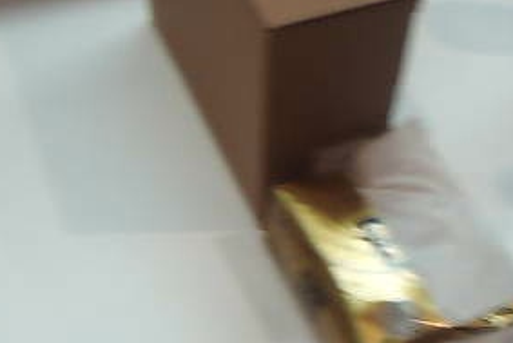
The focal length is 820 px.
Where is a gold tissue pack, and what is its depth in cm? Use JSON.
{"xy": [412, 320], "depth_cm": 44.5}
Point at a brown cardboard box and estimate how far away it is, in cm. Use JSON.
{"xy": [281, 9], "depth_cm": 43.3}
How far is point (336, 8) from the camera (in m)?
0.43
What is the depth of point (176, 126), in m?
0.62
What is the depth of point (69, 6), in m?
0.70
